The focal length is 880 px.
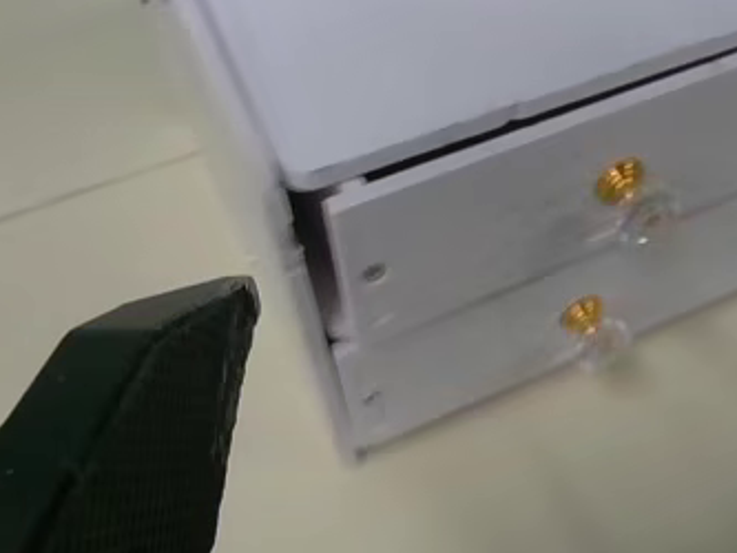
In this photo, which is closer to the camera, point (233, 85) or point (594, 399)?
point (233, 85)

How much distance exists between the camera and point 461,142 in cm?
20.2

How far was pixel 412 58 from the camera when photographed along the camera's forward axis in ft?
0.69

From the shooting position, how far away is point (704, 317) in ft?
0.96

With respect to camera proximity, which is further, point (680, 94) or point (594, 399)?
point (594, 399)

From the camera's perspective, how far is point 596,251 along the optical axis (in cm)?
24.0

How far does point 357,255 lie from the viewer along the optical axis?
20.5cm

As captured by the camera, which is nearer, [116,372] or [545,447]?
[116,372]

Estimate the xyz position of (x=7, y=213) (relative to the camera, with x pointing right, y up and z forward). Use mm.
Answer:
(-144, 26, 368)

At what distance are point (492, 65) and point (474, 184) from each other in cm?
2.9

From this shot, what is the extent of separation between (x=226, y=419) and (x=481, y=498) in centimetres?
18.1

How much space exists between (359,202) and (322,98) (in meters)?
0.03

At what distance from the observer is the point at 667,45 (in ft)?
0.67

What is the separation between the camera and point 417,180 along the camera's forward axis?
19.7 centimetres

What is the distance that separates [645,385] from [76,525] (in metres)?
0.24

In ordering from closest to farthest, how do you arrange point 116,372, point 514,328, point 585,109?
point 116,372 < point 585,109 < point 514,328

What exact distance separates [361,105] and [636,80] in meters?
0.07

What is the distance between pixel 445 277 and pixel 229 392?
0.438ft

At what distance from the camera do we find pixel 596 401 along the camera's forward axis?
27.7cm

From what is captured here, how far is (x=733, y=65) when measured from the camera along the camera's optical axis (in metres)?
0.21

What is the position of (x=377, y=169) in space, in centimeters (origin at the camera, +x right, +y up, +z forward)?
(0.2, 2.5, 19.9)

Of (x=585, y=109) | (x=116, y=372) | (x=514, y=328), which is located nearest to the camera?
(x=116, y=372)

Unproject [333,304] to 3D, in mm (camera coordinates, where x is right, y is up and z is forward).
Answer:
(-9, -6, 218)
